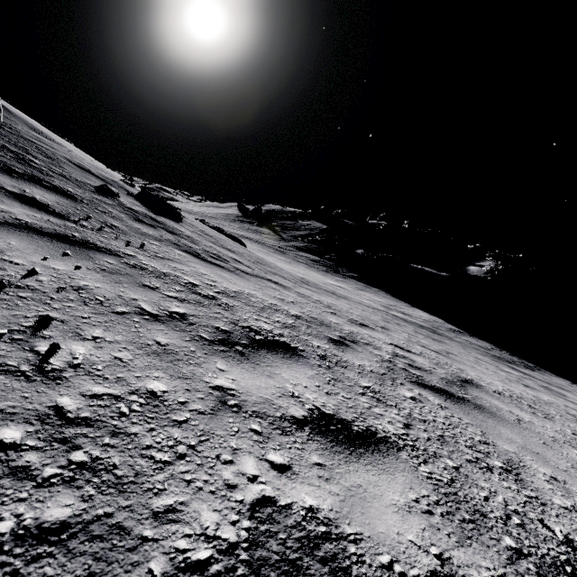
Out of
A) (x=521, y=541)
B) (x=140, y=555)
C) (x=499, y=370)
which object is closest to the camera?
(x=140, y=555)

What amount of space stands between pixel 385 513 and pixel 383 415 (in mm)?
1001

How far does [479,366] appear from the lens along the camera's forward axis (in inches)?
323

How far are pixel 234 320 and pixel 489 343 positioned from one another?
1017 inches

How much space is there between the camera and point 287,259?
2823 cm

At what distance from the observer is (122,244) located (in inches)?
140

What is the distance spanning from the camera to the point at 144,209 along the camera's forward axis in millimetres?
6453

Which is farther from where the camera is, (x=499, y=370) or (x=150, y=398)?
(x=499, y=370)

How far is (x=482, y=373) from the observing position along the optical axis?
6.84m

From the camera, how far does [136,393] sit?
1.31m

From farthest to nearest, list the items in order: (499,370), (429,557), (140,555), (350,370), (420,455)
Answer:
(499,370), (350,370), (420,455), (429,557), (140,555)

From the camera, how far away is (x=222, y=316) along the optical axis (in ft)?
8.85

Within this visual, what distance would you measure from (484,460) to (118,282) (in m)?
3.16

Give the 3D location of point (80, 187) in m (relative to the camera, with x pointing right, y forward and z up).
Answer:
(-3.69, 5.12, 1.80)

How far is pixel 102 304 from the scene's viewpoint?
1918 millimetres

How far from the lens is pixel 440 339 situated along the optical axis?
1279cm

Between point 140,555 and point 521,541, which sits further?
point 521,541

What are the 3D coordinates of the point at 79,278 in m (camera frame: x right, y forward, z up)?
(-1.54, 2.13, 0.08)

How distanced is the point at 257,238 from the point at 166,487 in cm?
3760

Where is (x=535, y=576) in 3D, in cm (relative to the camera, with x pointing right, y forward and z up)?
(106, 124, -124)

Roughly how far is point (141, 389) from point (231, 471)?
56 centimetres

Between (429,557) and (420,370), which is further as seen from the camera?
(420,370)

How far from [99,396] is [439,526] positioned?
1596 mm
